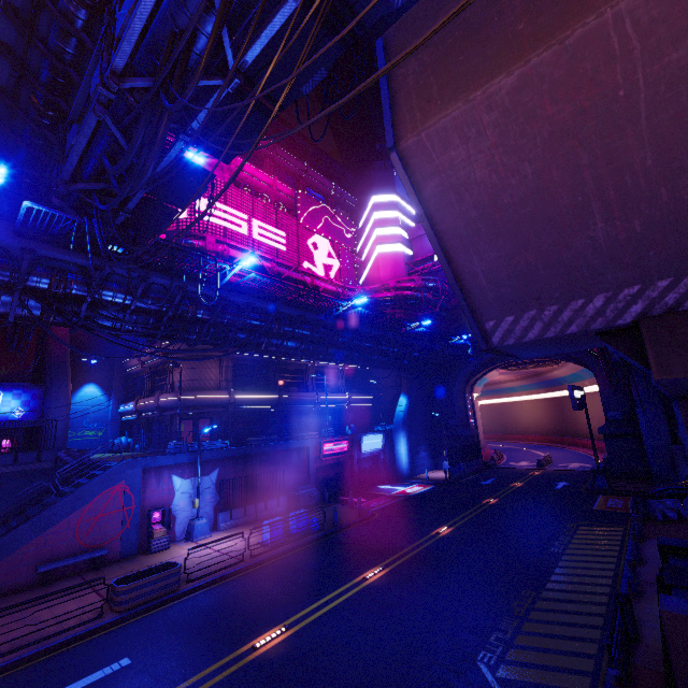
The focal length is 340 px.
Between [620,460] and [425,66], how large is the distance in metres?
33.5

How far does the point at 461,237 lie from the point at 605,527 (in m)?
19.0

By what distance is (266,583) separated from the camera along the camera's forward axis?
13727 millimetres

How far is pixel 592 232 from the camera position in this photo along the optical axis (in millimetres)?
5938

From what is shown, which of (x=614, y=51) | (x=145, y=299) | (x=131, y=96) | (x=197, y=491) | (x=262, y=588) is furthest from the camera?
(x=197, y=491)

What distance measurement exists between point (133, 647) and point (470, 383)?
37.9 metres

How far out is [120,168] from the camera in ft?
29.4

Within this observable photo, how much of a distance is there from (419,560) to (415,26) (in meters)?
17.6

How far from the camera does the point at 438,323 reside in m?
40.6

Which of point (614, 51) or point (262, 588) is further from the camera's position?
point (262, 588)

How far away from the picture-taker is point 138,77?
7.92 metres

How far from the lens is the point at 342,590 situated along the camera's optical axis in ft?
41.7

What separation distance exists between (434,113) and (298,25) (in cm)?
941

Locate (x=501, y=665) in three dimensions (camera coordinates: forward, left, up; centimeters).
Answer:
(845, -387, -791)

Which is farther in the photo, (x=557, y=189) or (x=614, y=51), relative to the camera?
(x=557, y=189)

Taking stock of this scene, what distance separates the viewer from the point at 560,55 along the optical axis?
15.8ft

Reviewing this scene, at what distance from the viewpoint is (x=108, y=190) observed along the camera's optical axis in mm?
11828

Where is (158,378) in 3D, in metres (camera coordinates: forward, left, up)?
(31.72, 17.10, -3.22)

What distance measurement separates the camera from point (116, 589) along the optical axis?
38.9 feet

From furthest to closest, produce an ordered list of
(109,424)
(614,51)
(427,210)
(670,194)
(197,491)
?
(109,424), (197,491), (427,210), (670,194), (614,51)

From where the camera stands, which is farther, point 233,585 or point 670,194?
point 233,585

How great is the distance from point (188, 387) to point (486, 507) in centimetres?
2396

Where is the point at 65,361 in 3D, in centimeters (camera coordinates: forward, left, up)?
(2789, 2262, -144)
